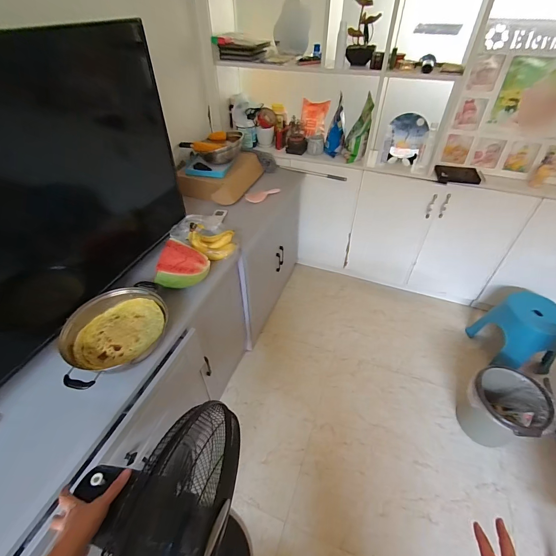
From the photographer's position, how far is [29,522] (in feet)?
1.923

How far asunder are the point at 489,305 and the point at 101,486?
2096mm

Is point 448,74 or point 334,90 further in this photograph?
point 334,90

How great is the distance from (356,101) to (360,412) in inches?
63.22

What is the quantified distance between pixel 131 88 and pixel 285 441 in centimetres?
212.4

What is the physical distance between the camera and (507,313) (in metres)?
1.584

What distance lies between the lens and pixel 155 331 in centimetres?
84.2

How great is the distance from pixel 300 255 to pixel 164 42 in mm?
1357

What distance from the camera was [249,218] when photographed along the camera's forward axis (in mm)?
1446

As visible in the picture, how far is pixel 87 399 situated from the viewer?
2.333 ft

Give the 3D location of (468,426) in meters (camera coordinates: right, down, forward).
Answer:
(0.880, 0.688, 1.399)

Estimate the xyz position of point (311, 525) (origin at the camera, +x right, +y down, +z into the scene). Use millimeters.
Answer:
(127, 950, 1163)

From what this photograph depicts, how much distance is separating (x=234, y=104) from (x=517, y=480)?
225.2 centimetres

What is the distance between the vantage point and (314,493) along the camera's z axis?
48.43 inches

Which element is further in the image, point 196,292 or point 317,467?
point 317,467

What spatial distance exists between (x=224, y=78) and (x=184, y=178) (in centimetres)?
67.6

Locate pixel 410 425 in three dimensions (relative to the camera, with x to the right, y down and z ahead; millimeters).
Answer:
(628, 697, 1431)

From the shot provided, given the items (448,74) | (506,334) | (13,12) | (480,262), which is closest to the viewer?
(13,12)

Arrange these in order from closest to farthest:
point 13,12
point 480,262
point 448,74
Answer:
point 13,12, point 448,74, point 480,262

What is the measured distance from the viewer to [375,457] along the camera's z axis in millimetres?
1276

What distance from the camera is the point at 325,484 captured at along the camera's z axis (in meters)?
1.248

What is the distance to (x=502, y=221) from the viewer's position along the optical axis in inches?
61.90
